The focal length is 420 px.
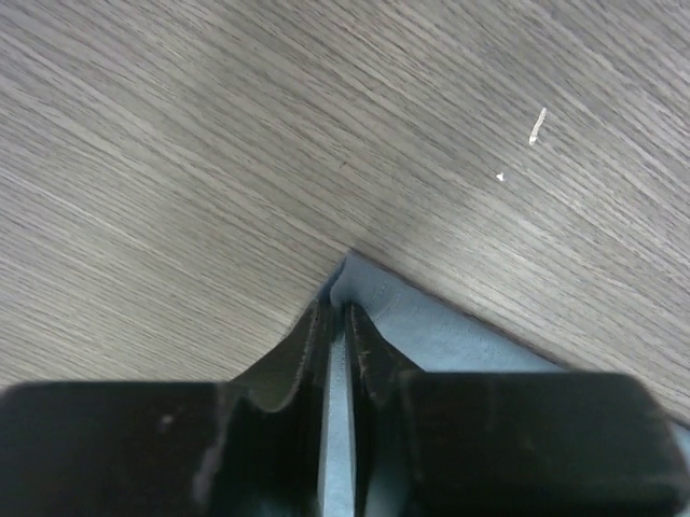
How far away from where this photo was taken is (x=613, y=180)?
0.436 ft

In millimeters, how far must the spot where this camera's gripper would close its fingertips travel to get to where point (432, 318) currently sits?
36

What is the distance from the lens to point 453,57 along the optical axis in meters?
0.12

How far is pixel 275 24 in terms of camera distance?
11.6 cm

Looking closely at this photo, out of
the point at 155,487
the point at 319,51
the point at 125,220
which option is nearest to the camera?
the point at 155,487

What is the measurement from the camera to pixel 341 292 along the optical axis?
0.15 meters

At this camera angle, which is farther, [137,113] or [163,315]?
[163,315]

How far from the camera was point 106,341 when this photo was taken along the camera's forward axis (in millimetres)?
163

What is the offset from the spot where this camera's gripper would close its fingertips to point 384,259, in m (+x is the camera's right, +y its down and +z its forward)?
(0.016, -0.019, -0.004)

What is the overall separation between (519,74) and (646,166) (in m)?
0.05

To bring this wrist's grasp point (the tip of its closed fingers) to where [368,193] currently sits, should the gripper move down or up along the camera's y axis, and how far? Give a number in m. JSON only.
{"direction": "up", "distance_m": 0.040}

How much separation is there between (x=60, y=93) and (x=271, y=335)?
0.10 metres

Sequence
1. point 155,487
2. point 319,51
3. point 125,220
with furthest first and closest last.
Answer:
point 125,220 → point 319,51 → point 155,487

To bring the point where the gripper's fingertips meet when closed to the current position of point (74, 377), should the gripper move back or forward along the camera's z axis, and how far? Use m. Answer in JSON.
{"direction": "forward", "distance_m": 0.021}

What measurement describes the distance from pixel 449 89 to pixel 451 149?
1.7cm

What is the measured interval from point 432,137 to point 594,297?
84 mm

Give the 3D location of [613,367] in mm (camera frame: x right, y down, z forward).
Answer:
(105, 42, 164)

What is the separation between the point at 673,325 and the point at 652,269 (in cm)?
2.7

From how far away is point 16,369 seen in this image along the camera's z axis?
0.17 metres

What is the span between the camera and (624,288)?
0.489ft

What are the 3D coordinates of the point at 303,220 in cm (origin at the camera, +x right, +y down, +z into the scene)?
(-1.4, -1.3, 14.0)

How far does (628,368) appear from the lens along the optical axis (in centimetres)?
16.4

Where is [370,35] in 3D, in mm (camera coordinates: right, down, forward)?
(7, -63, 117)

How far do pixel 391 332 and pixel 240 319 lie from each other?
2.22 inches

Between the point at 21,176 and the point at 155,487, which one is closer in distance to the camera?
the point at 155,487

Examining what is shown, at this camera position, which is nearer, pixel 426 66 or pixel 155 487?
pixel 155 487

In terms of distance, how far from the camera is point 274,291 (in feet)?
0.50
